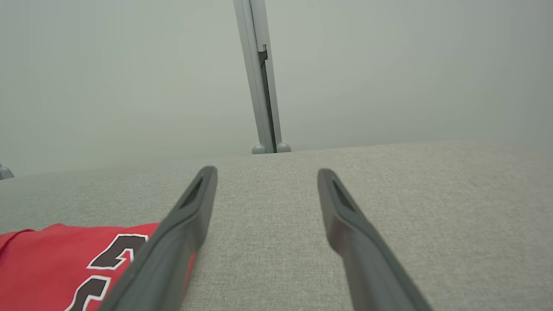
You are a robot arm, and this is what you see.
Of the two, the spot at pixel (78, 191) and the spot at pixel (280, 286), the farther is the spot at pixel (78, 191).
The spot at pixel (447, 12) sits 52 cm from the camera.
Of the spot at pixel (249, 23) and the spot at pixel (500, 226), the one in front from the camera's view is the spot at pixel (500, 226).
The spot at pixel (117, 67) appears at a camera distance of 65 cm.
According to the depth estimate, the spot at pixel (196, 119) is 70 cm from the camera.
